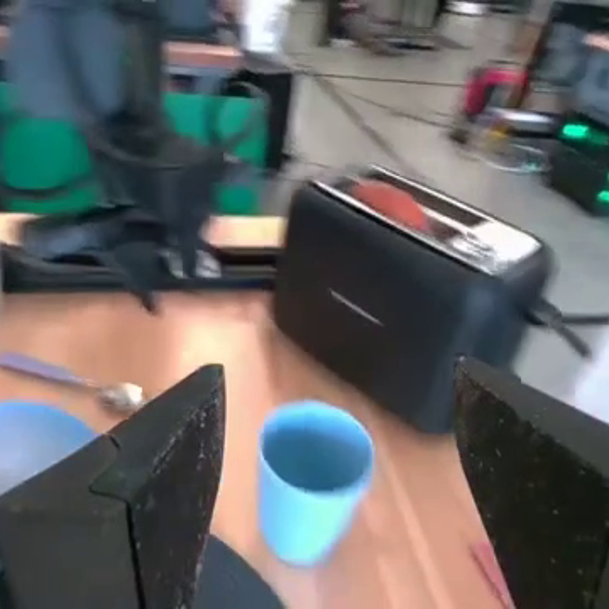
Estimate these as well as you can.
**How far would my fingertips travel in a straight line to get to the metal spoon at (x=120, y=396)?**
0.430m

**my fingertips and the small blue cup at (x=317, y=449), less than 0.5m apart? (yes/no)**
yes

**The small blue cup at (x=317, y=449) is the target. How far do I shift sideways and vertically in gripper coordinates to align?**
0.020m to the right and 0.183m down

